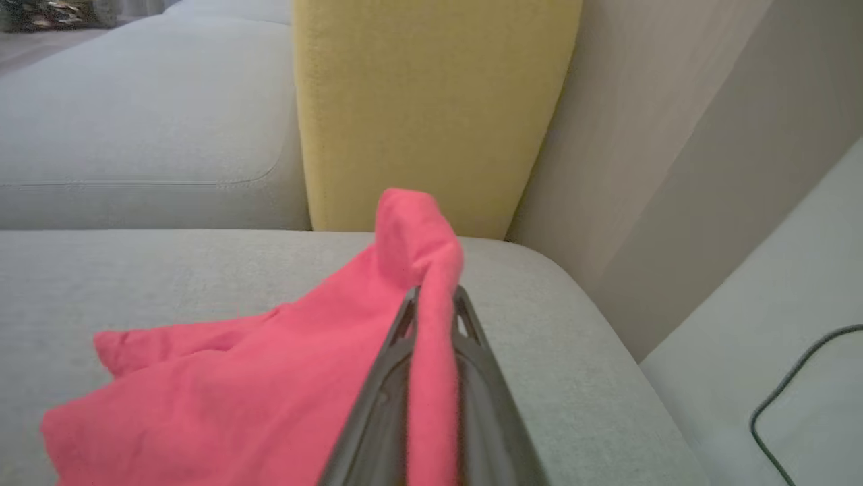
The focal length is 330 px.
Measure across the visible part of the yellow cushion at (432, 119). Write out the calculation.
True span ≈ 29.5 cm
Edges: (299, 119), (549, 119)
Apparent span = 549 - 299 = 250 px
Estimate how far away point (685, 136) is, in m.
0.283
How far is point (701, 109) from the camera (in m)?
0.268
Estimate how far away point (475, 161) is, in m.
0.416
